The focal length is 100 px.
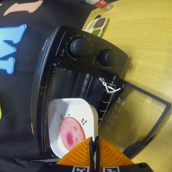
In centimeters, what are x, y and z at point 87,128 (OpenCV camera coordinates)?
(0.1, 7.6, 15.1)

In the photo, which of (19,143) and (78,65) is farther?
(19,143)

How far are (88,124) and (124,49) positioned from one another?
0.235m

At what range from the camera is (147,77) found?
7.75 inches

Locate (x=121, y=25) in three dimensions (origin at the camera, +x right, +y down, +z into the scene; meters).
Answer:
(0.105, -0.235, 0.273)

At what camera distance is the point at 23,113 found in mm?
609

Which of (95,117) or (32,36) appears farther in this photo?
(32,36)

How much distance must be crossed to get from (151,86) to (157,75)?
3.2cm

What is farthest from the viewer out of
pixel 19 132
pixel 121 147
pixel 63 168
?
pixel 19 132

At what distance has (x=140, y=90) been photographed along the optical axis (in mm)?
181

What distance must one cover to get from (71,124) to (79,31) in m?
0.187

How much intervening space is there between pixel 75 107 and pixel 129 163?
133 millimetres

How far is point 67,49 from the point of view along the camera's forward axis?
153 millimetres

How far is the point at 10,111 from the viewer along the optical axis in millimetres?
564

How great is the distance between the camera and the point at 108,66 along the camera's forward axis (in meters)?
0.203

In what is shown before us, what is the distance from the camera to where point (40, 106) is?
6.49 inches

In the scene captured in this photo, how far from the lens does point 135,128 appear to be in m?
0.195
